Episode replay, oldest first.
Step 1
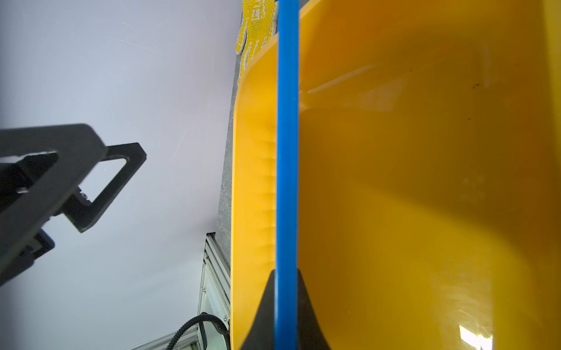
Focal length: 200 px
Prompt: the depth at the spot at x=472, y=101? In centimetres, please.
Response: 11.0

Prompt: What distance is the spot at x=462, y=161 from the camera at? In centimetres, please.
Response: 11.5

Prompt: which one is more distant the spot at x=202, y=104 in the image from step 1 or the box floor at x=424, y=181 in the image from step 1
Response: spot at x=202, y=104 in the image from step 1

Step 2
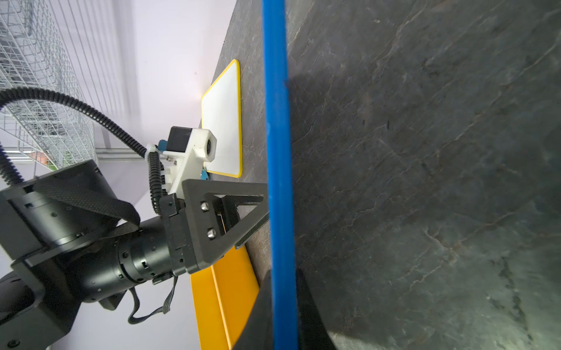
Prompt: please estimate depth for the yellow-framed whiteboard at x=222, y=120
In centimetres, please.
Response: 42.2

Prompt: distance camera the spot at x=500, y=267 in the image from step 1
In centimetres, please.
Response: 10.6

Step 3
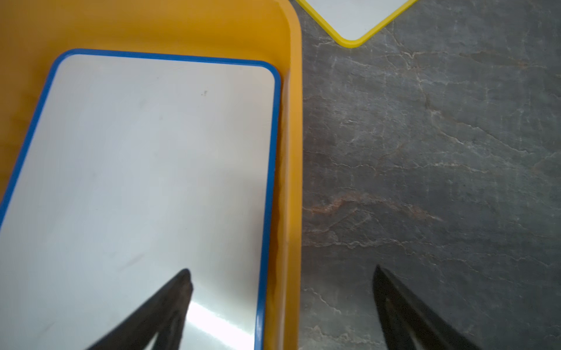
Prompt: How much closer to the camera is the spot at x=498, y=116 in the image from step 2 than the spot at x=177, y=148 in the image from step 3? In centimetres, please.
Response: 8.3

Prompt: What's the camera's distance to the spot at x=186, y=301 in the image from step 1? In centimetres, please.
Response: 58.0

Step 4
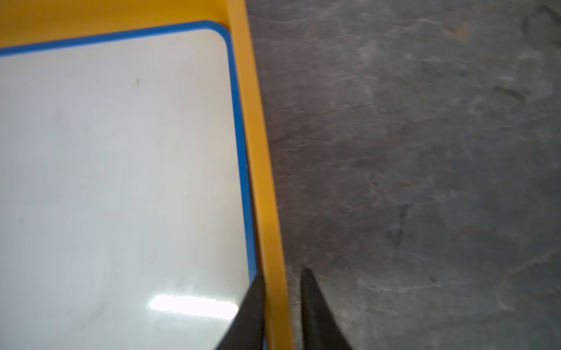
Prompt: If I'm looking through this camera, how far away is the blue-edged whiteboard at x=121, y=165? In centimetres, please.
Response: 14.6

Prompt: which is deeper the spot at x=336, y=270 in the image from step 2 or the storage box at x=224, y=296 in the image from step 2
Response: storage box at x=224, y=296 in the image from step 2

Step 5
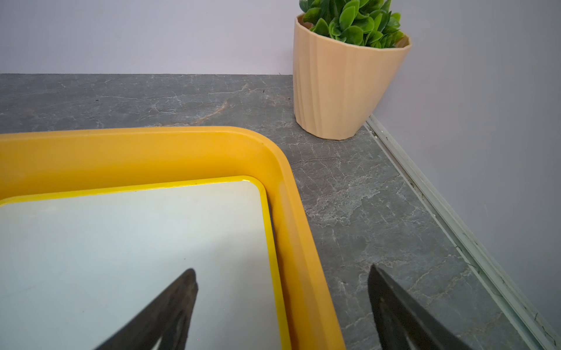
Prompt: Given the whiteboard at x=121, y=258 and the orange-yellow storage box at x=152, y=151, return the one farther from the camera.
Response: orange-yellow storage box

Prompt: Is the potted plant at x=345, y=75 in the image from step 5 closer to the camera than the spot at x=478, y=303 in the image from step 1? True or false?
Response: false

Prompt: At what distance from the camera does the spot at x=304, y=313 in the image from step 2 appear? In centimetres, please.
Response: 6.9

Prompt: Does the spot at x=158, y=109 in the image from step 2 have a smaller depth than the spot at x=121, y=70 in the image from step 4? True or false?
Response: false

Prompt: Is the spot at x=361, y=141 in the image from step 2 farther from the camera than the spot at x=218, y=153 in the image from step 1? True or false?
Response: false

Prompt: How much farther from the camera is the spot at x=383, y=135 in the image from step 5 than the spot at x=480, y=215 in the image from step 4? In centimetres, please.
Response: 18.7

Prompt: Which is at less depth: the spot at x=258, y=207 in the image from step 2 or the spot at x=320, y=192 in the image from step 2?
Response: spot at x=258, y=207 in the image from step 2

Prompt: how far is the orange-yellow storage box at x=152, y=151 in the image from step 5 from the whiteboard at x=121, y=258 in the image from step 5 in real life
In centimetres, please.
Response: 7.8

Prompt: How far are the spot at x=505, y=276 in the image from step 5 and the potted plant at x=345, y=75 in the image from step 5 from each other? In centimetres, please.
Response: 23.8

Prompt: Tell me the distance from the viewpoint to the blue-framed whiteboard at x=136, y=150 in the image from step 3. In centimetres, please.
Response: 17.5

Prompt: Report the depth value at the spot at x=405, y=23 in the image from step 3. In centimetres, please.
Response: 23.2

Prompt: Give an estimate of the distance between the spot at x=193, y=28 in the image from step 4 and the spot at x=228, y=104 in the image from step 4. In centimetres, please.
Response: 6.5

